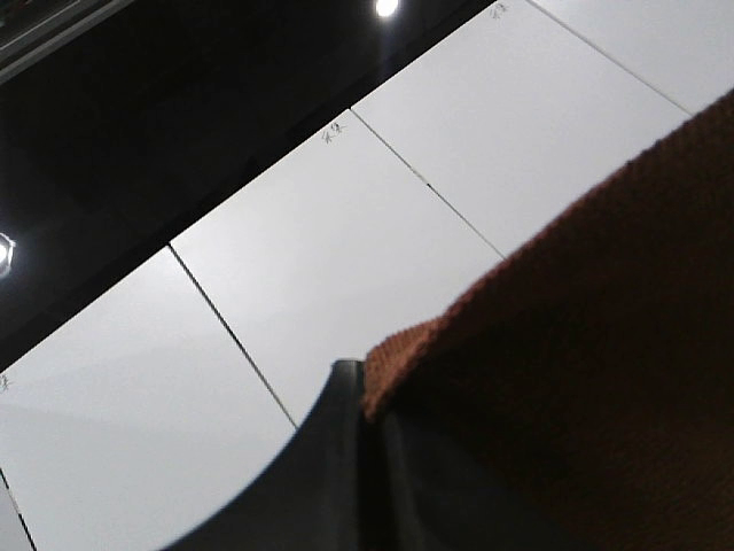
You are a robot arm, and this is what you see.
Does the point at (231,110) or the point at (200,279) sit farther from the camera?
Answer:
point at (231,110)
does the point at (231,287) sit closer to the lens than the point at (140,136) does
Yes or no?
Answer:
yes
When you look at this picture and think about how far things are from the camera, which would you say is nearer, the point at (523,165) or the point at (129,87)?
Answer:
point at (523,165)
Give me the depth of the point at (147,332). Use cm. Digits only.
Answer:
78.7
